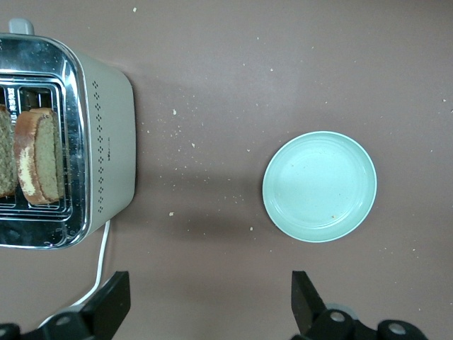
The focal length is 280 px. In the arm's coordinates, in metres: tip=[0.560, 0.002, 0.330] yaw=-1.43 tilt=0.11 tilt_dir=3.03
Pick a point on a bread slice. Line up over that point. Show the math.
Bread slice: pixel (37, 136)
Going straight down, the gripper lands at: (228, 170)
Offset right in the image ≈ -0.181 m
Offset up in the image ≈ 0.080 m
Image right, in the arm's axes = (cos(yaw), sin(yaw)) = (cos(-1.43), sin(-1.43)) = (0.140, -0.990)
Image up, in the arm's axes = (-sin(yaw), cos(yaw)) = (0.990, 0.140)
Move = offset right × image right + offset up × image up = -0.181 × (0.140, -0.990) + 0.080 × (0.990, 0.140) = (0.054, 0.190) m
Goal = tip + move = (0.560, 0.002) + (0.054, 0.190) = (0.614, 0.192) m
Distance to move = √(0.054² + 0.190²) = 0.198 m
Lined up before moving (within 0.02 m)? 0.198 ≥ 0.02, so no
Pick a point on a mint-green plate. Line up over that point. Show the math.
Mint-green plate: pixel (320, 183)
Going straight down, the gripper lands at: (228, 170)
Offset right in the image ≈ 0.165 m
Offset up in the image ≈ -0.026 m
Image right, in the arm's axes = (cos(yaw), sin(yaw)) = (cos(-1.43), sin(-1.43)) = (0.140, -0.990)
Image up, in the arm's axes = (-sin(yaw), cos(yaw)) = (0.990, 0.140)
Move = offset right × image right + offset up × image up = 0.165 × (0.140, -0.990) + (-0.026) × (0.990, 0.140) = (-0.003, -0.167) m
Goal = tip + move = (0.560, 0.002) + (-0.003, -0.167) = (0.557, -0.165) m
Distance to move = √((-0.003)² + (-0.167)²) = 0.167 m
Lined up before moving (within 0.02 m)? 0.167 ≥ 0.02, so no
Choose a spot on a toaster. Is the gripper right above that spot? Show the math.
Toaster: pixel (44, 74)
Going straight down, the gripper lands at: (228, 170)
Offset right in the image ≈ -0.190 m
Offset up in the image ≈ 0.144 m
Image right, in the arm's axes = (cos(yaw), sin(yaw)) = (cos(-1.43), sin(-1.43)) = (0.140, -0.990)
Image up, in the arm's axes = (-sin(yaw), cos(yaw)) = (0.990, 0.140)
Move = offset right × image right + offset up × image up = -0.190 × (0.140, -0.990) + 0.144 × (0.990, 0.140) = (0.116, 0.208) m
Goal = tip + move = (0.560, 0.002) + (0.116, 0.208) = (0.676, 0.210) m
Distance to move = √(0.116² + 0.208²) = 0.238 m
Lined up (within 0.02 m)? 0.238 ≥ 0.02, so no
